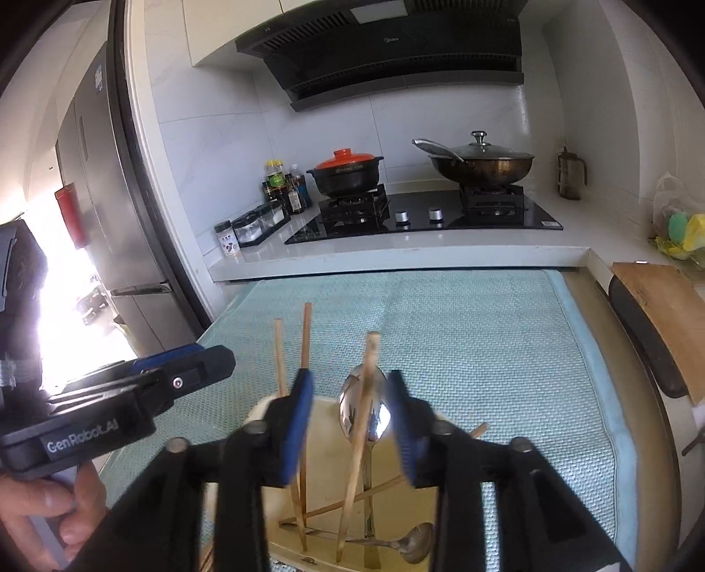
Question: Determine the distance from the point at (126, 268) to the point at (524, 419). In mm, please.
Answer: 1337 mm.

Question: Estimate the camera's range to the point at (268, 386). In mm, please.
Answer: 392 mm.

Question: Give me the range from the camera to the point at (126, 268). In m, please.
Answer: 0.860 m.

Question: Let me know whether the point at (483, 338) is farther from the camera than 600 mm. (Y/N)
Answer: N.

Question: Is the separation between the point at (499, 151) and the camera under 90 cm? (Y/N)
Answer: Y.

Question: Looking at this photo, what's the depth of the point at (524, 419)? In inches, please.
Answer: 9.7 in.

